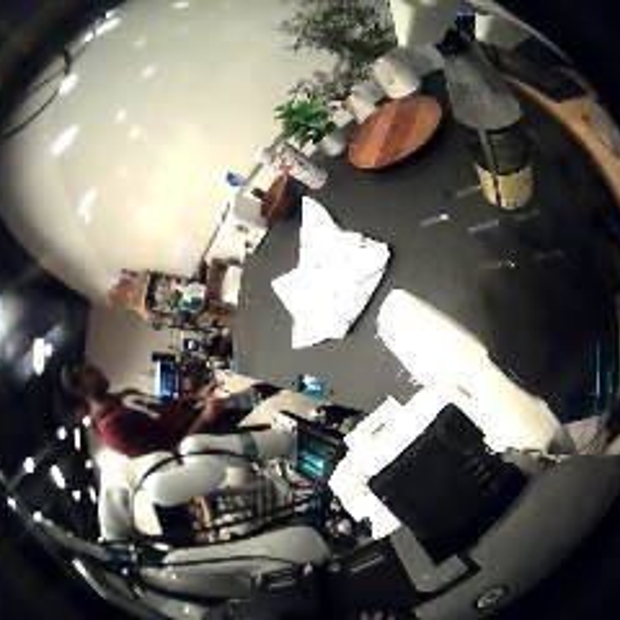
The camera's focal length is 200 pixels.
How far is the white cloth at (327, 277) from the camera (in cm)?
44.0
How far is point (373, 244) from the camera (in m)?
0.35
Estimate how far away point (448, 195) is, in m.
0.26
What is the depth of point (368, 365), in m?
0.34
